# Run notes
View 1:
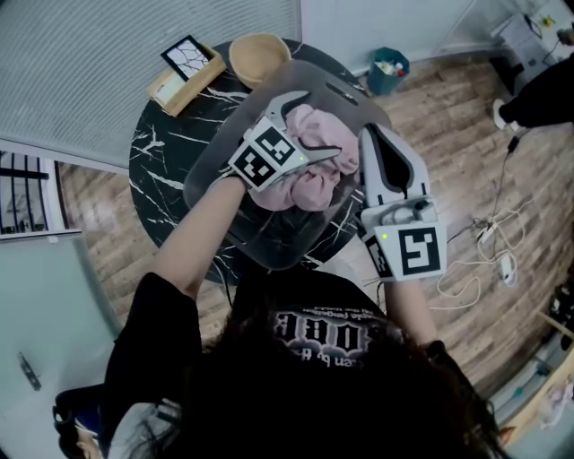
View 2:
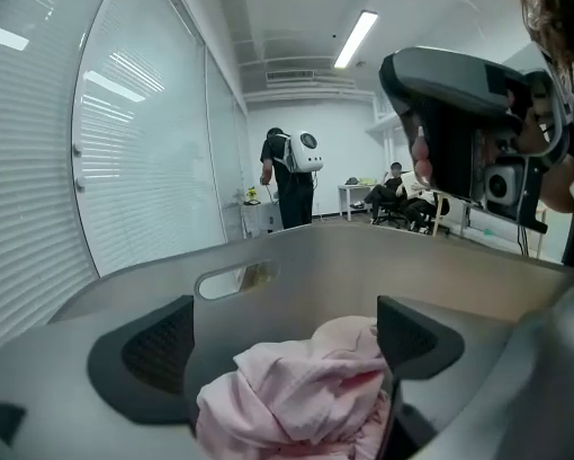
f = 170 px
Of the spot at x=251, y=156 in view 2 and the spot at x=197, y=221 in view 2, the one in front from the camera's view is the spot at x=197, y=221 in view 2.
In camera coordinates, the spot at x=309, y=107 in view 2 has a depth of 10.9 ft.
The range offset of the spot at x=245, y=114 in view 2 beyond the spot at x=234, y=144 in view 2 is 2.8 ft.
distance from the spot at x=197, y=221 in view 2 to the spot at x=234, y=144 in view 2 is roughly 5.0 ft
